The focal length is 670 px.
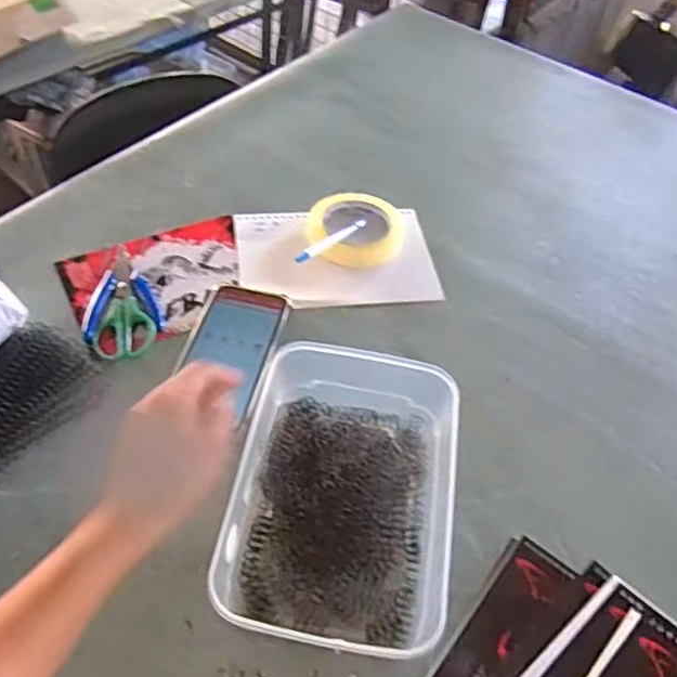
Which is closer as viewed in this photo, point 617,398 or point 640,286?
point 617,398

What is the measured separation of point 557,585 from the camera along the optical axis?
50.6cm

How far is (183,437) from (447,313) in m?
0.38

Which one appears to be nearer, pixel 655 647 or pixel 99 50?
pixel 655 647

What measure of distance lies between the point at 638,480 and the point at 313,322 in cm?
33.5

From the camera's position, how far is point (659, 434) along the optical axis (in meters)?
0.64

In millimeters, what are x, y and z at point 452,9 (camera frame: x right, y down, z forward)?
(394, -1140, 2274)

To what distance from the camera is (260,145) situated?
89.5 centimetres

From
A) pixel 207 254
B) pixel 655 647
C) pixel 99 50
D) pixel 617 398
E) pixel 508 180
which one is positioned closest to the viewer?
pixel 655 647

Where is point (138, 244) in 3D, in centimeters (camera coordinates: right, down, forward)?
(-22.0, -10.4, 73.2)

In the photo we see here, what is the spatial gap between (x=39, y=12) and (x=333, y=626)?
1237 mm

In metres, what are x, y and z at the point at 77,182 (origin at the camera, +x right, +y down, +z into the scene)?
(-0.311, -0.186, 0.793)

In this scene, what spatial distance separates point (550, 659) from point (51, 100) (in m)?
1.35

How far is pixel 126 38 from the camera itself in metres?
1.38

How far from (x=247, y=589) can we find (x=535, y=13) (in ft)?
7.50

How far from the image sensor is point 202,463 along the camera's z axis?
407 millimetres

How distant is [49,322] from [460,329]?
0.41 metres

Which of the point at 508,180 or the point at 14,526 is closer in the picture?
the point at 14,526

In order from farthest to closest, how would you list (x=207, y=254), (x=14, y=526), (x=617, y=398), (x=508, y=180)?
(x=508, y=180), (x=207, y=254), (x=617, y=398), (x=14, y=526)

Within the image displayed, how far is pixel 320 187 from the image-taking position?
2.794 feet

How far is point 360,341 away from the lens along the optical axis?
0.67 metres

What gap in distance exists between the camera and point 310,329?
0.67 meters

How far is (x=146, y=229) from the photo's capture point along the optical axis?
2.474ft
